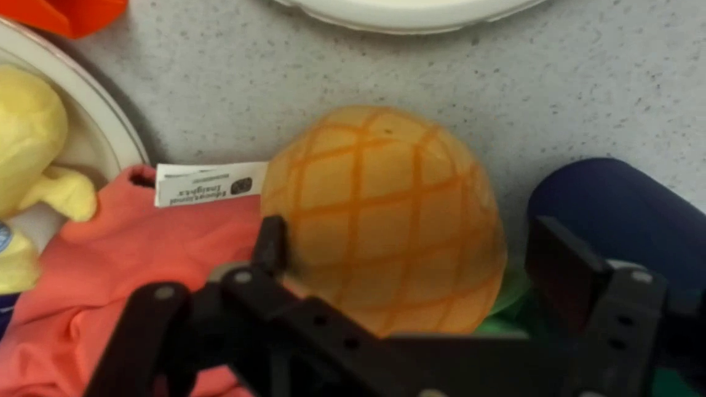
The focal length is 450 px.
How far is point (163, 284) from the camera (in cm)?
11.0
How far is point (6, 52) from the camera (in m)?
0.16
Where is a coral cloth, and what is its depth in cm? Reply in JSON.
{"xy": [122, 255], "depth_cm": 21.8}
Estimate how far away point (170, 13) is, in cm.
16.9
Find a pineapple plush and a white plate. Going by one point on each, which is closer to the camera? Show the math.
Pineapple plush: at (383, 200), depth ≈ 14.2 cm
White plate: at (100, 104), depth ≈ 17.3 cm
Comparison: 14.2 < 17.3
Answer: pineapple plush
